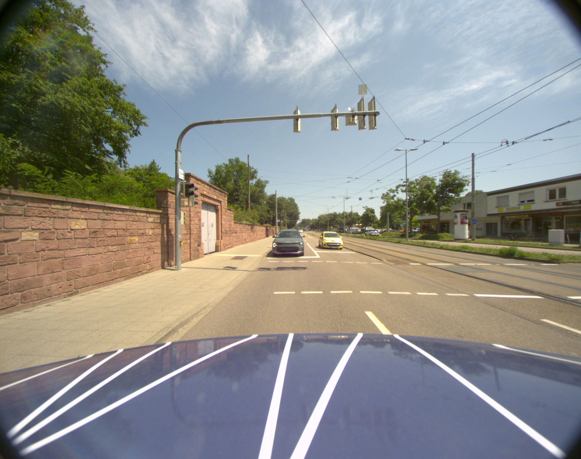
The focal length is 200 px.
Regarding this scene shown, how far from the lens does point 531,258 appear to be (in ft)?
33.1

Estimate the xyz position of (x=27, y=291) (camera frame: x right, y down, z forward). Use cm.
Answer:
(-479, 108, 369)

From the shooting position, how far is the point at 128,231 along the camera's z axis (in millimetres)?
5922

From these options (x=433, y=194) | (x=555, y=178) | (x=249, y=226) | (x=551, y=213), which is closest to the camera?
(x=249, y=226)

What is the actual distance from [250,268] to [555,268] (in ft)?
42.1

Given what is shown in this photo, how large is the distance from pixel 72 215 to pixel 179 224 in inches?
115

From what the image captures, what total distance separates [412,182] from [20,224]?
44391 mm

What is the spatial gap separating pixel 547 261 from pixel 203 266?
15576 millimetres

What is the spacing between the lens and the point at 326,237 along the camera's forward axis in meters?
17.8

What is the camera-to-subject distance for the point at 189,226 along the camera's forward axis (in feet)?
30.0

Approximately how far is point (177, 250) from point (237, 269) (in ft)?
8.02

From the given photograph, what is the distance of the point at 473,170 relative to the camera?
25.0m

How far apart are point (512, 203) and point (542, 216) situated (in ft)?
10.1

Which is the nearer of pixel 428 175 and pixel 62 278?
pixel 62 278

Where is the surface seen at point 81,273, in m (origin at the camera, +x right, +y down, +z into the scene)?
(-4.76, 0.95, 4.62)

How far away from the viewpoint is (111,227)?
536 cm

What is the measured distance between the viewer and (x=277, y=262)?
10319mm

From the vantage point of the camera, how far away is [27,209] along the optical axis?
371cm

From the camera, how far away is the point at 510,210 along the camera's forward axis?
1071 inches

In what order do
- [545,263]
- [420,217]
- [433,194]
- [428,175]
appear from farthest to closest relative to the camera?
[420,217]
[433,194]
[428,175]
[545,263]

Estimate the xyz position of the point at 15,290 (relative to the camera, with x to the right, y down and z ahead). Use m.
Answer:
(-4.80, 1.01, 3.54)

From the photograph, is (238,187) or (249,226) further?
(238,187)
